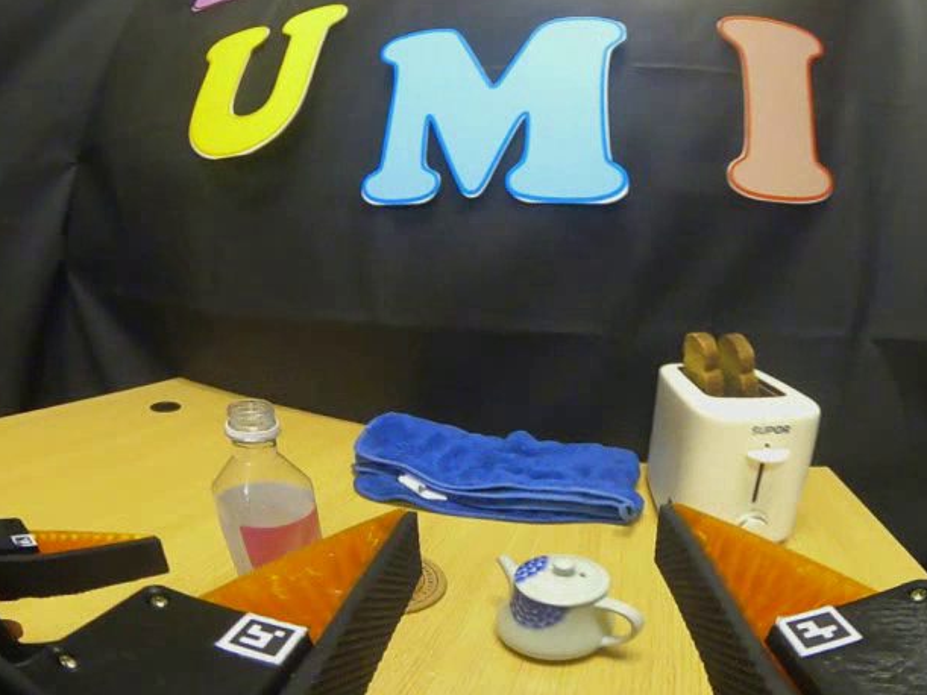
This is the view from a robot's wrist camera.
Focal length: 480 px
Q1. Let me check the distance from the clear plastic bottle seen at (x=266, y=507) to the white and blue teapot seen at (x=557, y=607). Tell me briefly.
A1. Roughly 17.7 cm in a straight line.

